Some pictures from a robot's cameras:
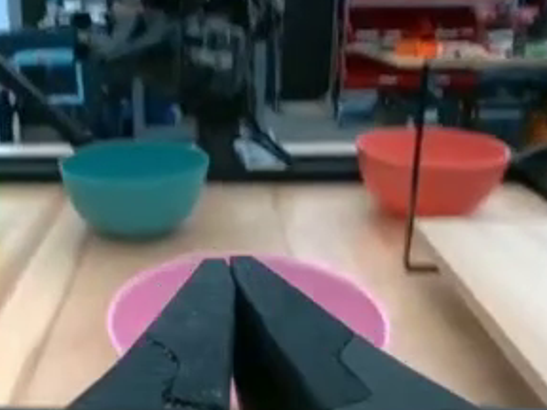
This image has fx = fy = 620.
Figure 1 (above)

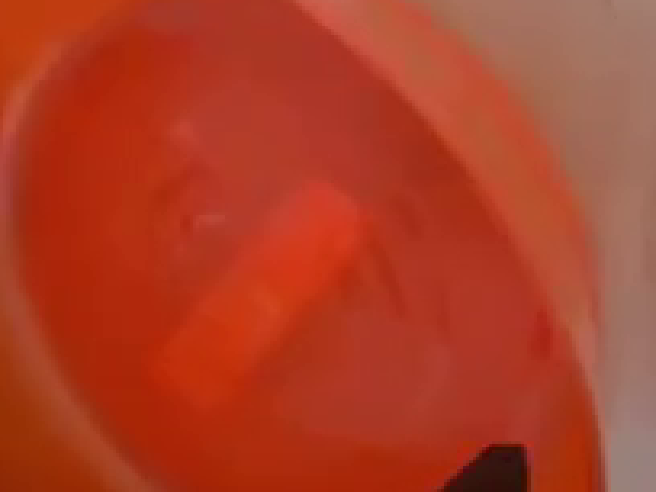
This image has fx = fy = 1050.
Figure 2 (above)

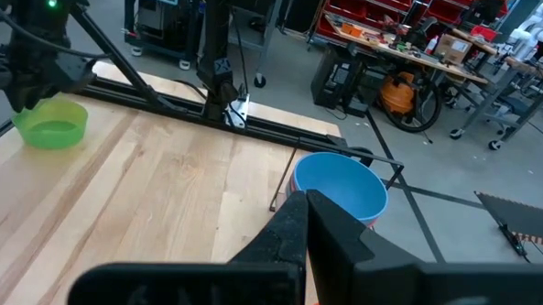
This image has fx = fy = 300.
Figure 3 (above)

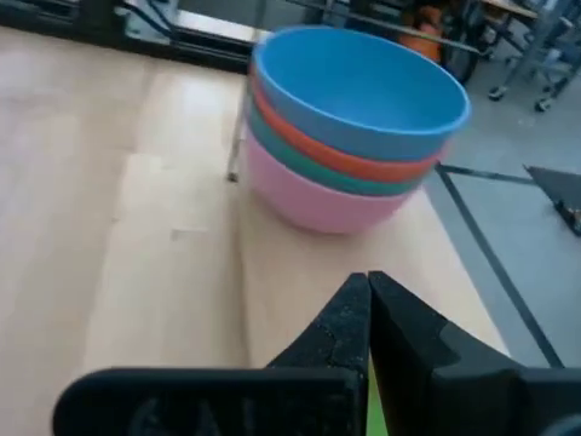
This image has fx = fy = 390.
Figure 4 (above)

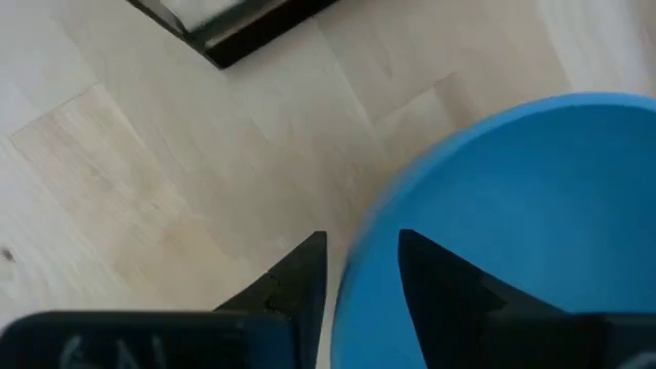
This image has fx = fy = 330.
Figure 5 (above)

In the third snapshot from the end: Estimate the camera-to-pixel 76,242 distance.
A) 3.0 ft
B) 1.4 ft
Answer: B
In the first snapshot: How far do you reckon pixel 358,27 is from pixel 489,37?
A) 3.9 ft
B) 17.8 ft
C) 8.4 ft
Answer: A
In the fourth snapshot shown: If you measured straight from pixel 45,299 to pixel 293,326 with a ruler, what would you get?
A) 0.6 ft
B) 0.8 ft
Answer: A
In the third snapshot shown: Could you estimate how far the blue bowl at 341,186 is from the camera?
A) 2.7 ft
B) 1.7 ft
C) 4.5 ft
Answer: B
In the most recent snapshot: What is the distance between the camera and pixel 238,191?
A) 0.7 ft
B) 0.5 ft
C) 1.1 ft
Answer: B
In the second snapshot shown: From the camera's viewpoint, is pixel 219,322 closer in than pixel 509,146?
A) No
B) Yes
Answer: A
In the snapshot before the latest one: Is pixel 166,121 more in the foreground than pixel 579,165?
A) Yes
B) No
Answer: A
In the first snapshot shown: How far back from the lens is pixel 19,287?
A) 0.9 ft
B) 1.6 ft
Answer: B
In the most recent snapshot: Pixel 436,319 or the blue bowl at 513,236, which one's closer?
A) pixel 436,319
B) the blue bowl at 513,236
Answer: A
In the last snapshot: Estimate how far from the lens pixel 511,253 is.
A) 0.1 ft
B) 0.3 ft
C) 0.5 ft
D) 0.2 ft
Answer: C
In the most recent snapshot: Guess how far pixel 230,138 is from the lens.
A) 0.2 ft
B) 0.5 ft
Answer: B
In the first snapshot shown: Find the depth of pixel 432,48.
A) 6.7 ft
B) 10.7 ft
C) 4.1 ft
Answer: B
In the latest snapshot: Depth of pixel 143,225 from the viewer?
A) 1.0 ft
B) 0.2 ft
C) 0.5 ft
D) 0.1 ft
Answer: C
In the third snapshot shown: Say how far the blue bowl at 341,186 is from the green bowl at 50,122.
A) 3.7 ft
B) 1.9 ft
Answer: B
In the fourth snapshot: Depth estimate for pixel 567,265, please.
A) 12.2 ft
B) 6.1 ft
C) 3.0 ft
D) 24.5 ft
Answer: B
